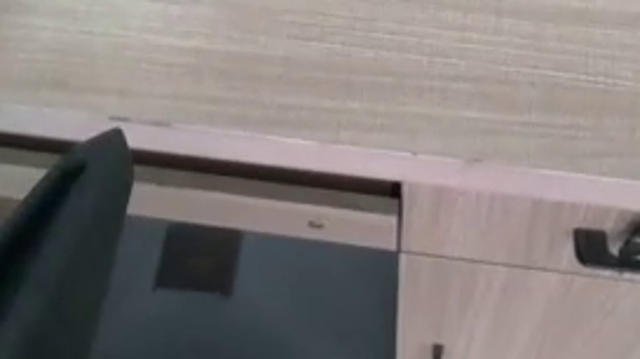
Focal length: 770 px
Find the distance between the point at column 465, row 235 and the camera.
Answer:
0.506 m
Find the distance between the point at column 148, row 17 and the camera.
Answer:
0.463 m
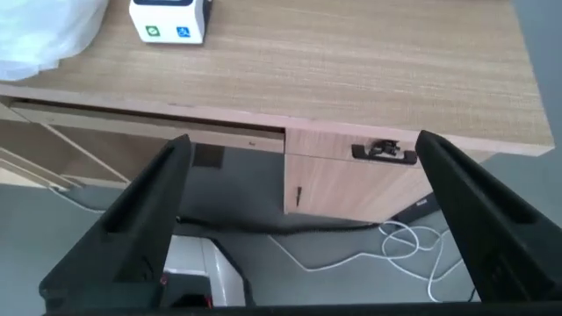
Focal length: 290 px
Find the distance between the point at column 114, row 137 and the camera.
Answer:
0.805 m
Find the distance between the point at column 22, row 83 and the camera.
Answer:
0.408 m
